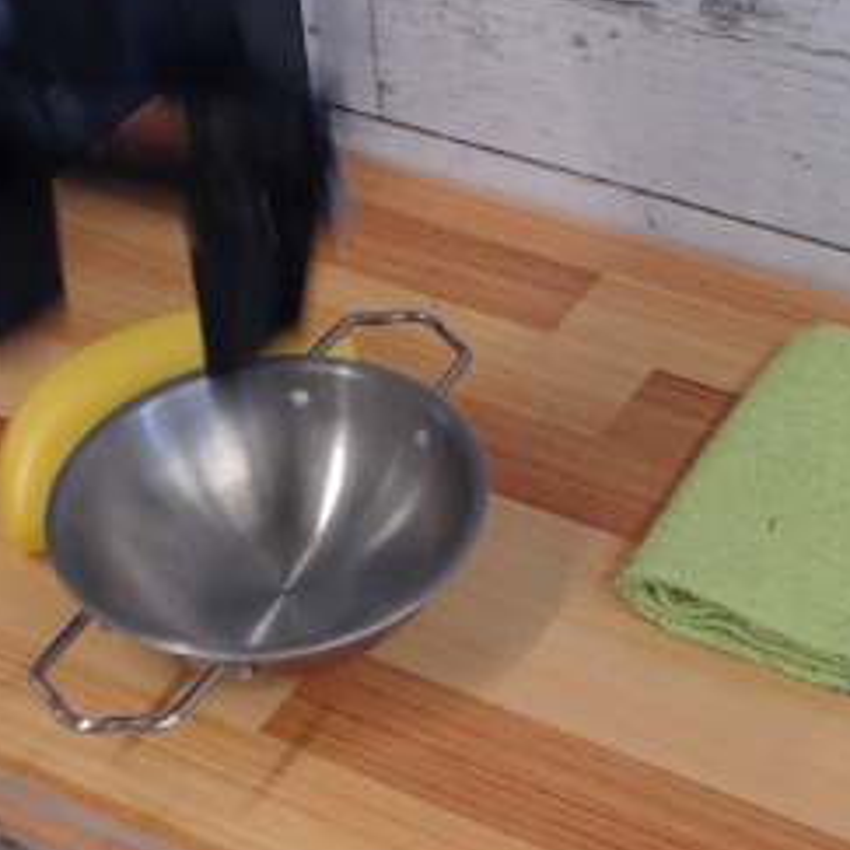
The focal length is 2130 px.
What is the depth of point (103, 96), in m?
0.415
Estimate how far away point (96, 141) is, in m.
0.437
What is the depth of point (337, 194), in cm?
42.6
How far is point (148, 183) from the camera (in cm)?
43.1
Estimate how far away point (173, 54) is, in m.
0.424
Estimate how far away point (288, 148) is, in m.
0.423
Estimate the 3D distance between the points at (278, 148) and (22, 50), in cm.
5.3
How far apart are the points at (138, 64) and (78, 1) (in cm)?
1.6
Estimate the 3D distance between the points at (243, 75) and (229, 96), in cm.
1.1
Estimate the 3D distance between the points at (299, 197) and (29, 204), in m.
0.075
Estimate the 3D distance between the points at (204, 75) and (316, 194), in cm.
3.2
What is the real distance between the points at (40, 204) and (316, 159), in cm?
8.0
